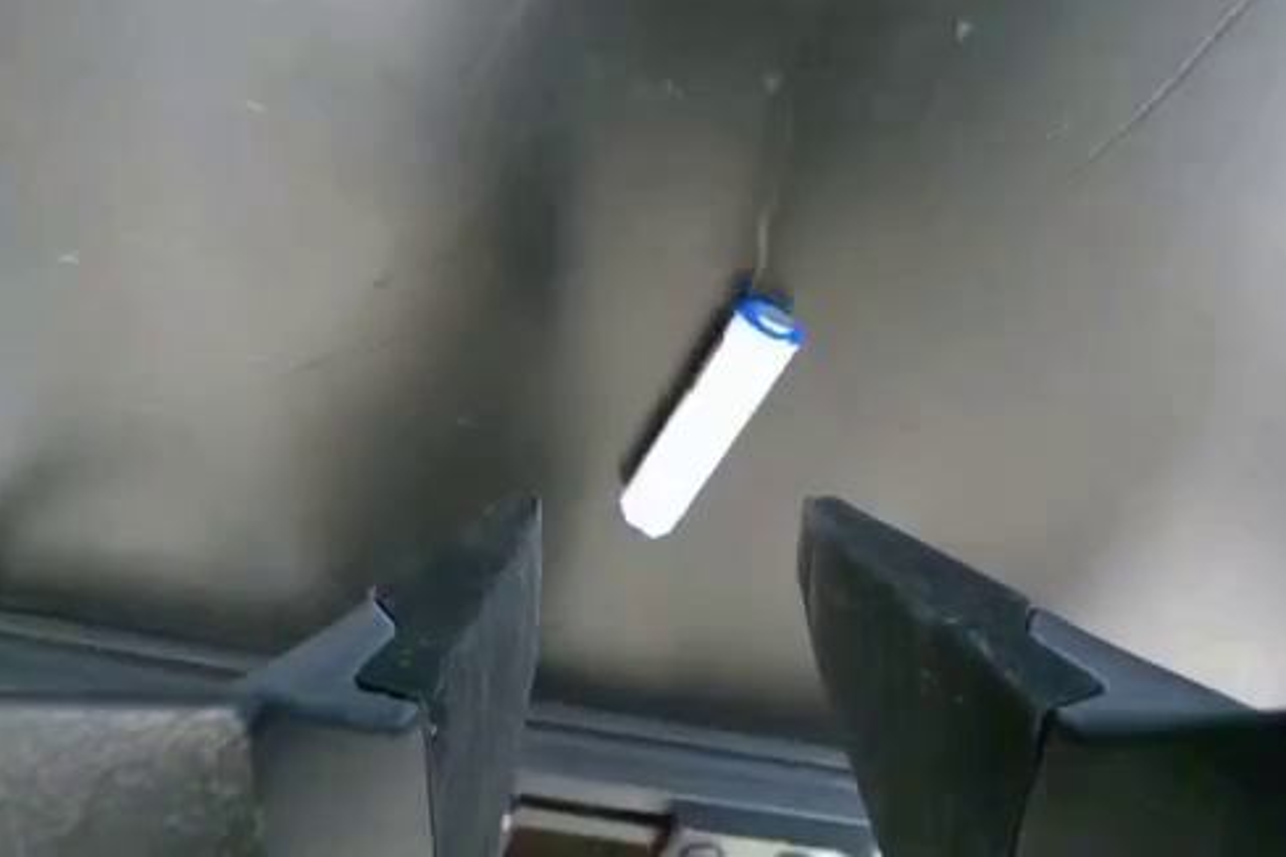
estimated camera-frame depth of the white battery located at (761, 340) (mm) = 136
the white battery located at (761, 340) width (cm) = 1.2
